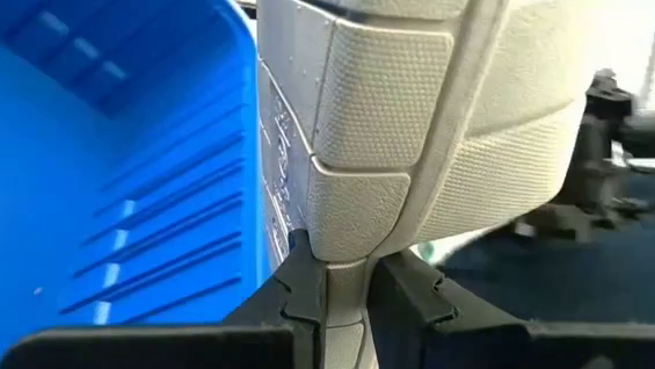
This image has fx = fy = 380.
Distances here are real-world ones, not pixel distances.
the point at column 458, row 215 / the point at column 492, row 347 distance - 4.5 centimetres
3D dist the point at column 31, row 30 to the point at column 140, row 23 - 9.5 centimetres
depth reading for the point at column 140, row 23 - 34.2 centimetres
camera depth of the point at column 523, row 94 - 7.3 centimetres
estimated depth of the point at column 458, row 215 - 8.6 centimetres
